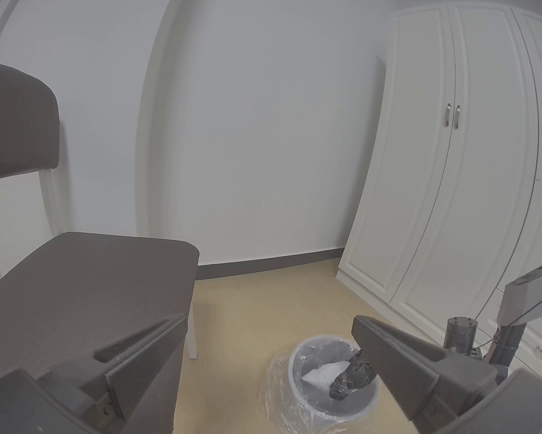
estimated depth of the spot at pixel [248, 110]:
73 cm
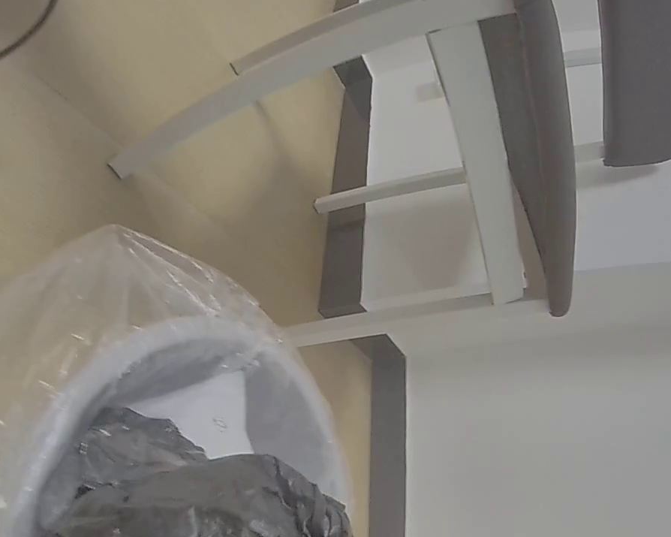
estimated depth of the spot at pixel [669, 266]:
55 cm
